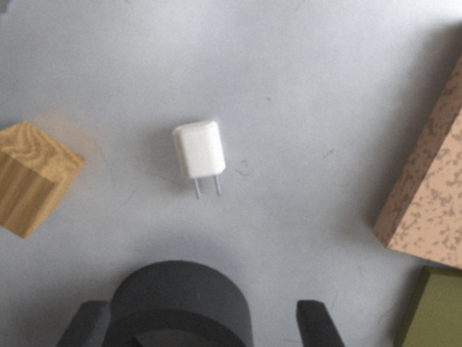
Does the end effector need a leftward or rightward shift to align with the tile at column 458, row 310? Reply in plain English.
To reach the tile at column 458, row 310, the hand has to go right.

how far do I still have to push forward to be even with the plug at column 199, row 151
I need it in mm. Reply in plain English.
The approach depth from the fingertips to the plug at column 199, row 151 is about 114 millimetres.

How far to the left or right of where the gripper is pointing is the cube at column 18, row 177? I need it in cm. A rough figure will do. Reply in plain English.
The side-to-side move that centers the gripper on the cube at column 18, row 177 is 10 centimetres left.

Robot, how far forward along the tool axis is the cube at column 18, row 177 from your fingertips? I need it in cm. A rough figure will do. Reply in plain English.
The along-axis distance from the fingertips to the cube at column 18, row 177 works out to 9 centimetres.

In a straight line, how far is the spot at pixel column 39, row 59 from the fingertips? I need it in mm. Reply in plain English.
Straight-line range from the fingertips to the spot at pixel column 39, row 59: 174 millimetres.

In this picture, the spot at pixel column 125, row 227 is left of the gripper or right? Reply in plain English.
To reach the spot at pixel column 125, row 227, the hand has to go left.

